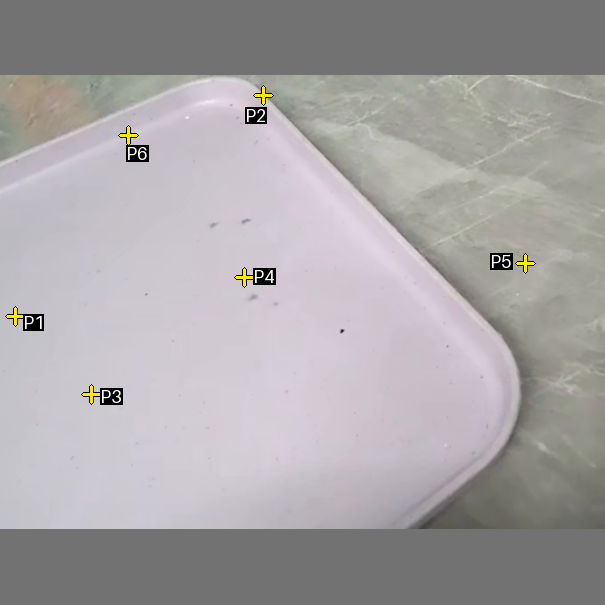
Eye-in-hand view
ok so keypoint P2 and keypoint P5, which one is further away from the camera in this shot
Keypoint P2.

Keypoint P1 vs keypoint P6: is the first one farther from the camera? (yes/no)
No.

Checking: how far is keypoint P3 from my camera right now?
240 mm.

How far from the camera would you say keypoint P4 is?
260 mm.

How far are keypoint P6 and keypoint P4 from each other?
136 mm.

